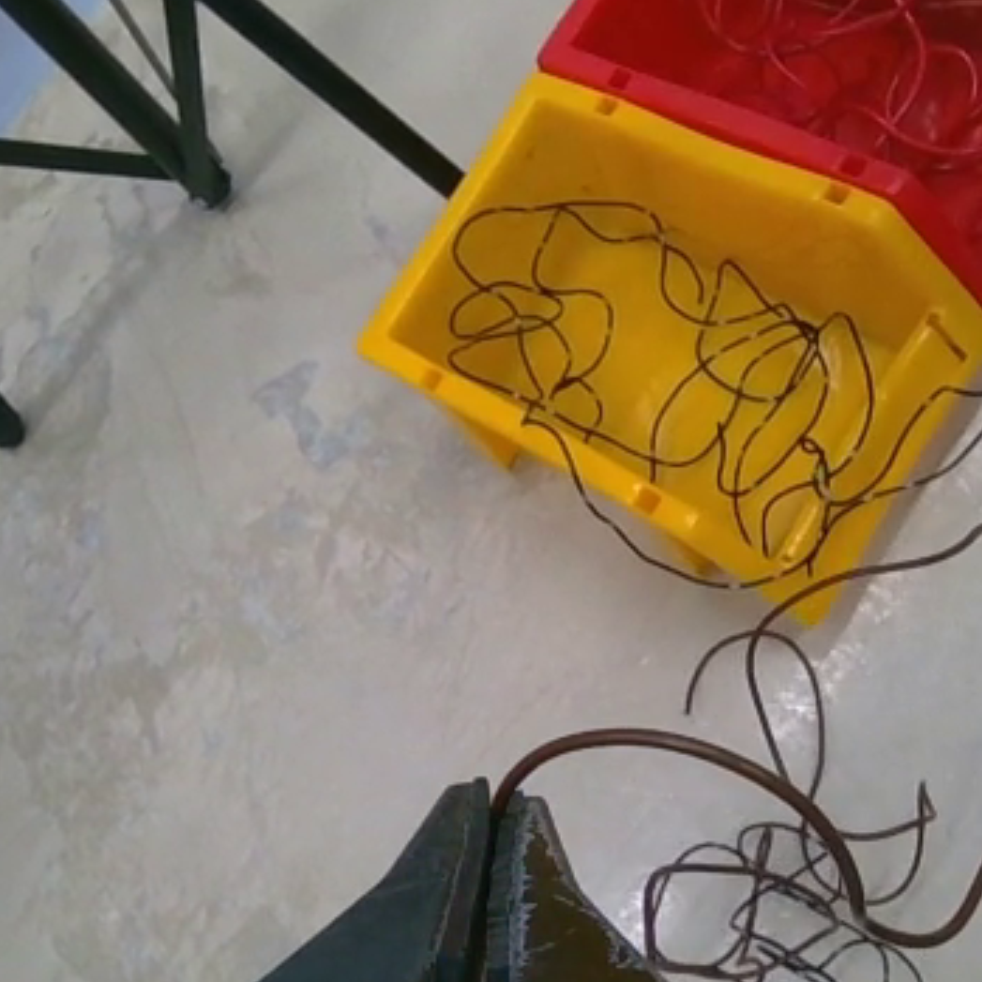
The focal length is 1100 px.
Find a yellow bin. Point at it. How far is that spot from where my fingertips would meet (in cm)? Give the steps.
Where the fingertips would meet: pixel (494, 815), depth: about 14.8 cm
Yellow bin: pixel (702, 327), depth: about 42.1 cm
Forward = object depth - fingertip depth = 42.1 - 14.8 = 27.3 cm
Right of the fingertips: about 6.4 cm
Down from the fingertips: about -14.2 cm
Total distance = sqrt(forward^2 + right^2 + down^2) = sqrt(27.3^2 + 6.4^2 + (-14.2)^2) = 31.4 cm
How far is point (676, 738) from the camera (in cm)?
39.2
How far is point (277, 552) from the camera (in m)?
0.463
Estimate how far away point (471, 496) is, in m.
0.443
